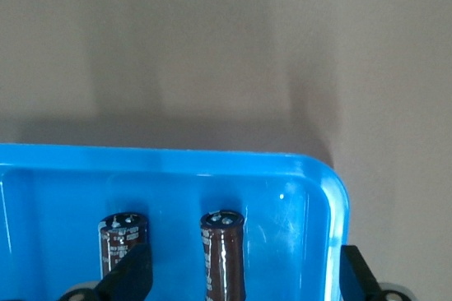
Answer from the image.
Q: right of the claw: the dark brown cylindrical capacitor at pixel <222, 226>?
A: no
Q: From the gripper's perspective, how far above or below its aim is the tray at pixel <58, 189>?
A: 2.3 centimeters up
Q: The dark brown cylindrical capacitor at pixel <222, 226>: how far in front of the fingers, along the direction the hand points?
A: 4.0 centimeters
Q: does the gripper need to shift left to line up with the tray
A: yes
